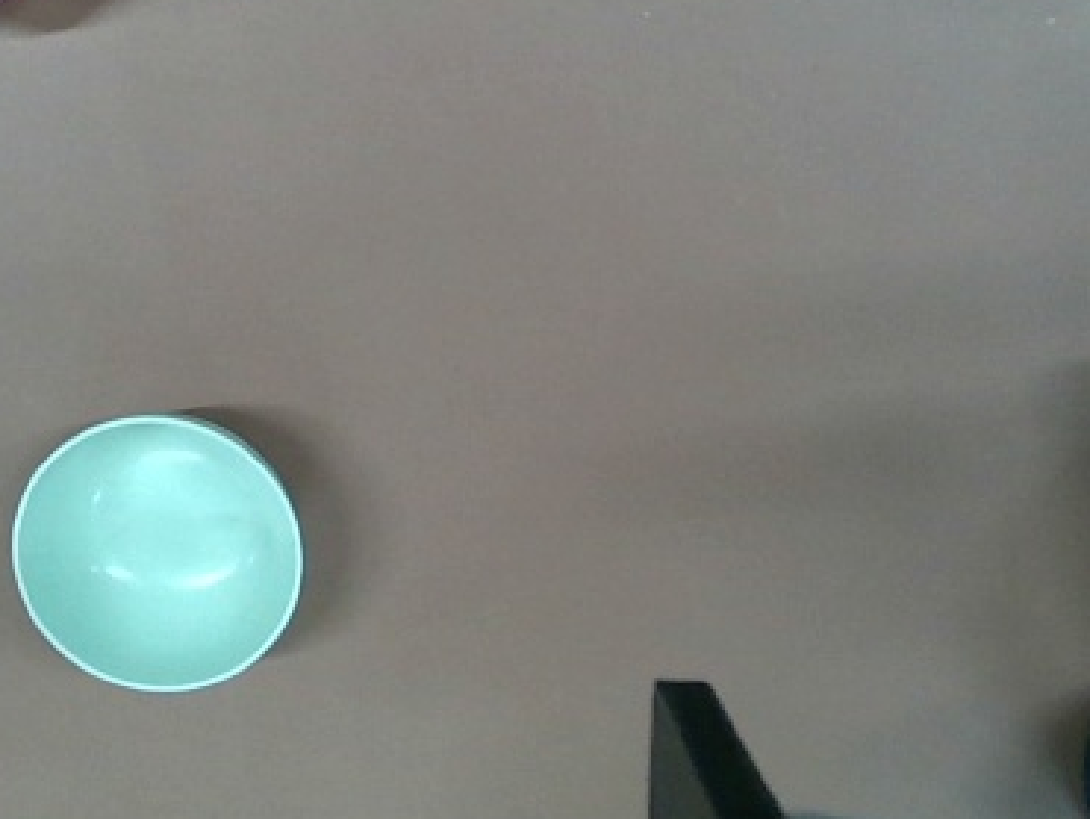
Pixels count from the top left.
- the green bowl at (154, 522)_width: 136 millimeters
